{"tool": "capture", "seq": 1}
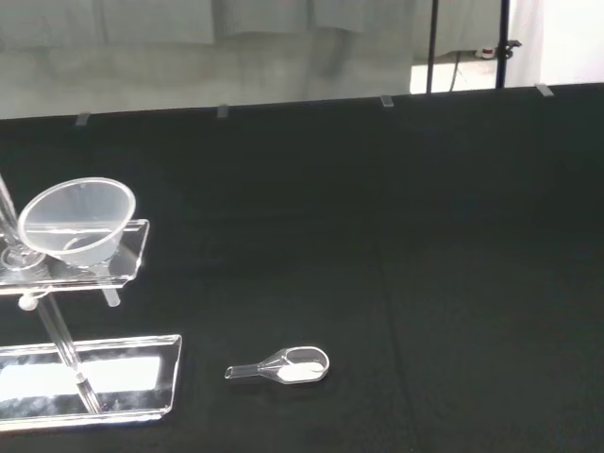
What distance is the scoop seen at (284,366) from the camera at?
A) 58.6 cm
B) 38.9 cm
A
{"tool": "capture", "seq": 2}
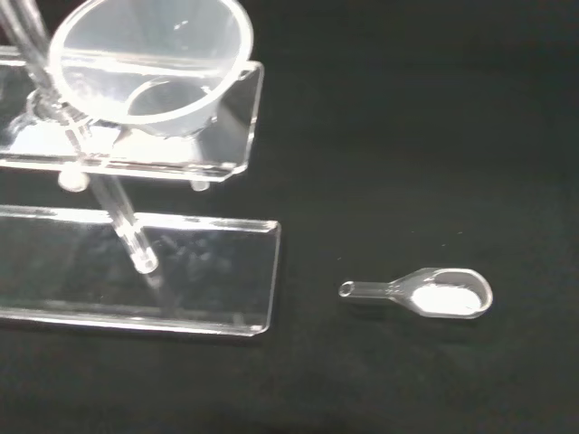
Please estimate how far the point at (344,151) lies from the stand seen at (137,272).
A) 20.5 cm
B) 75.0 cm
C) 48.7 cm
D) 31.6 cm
A
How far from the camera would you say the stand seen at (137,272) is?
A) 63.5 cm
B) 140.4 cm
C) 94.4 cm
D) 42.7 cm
D
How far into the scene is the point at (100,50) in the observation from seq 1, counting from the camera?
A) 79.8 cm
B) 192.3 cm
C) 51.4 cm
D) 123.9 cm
D
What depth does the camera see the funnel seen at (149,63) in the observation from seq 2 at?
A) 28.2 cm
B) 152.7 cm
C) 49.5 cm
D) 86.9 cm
A
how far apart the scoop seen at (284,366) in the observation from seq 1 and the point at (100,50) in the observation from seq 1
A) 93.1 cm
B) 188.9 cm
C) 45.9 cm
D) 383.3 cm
A
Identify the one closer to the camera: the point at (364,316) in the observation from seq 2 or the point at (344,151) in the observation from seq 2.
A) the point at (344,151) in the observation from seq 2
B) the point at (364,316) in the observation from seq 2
B
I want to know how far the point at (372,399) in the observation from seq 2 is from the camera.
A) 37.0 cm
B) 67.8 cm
A
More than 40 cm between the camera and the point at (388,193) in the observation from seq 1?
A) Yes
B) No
A
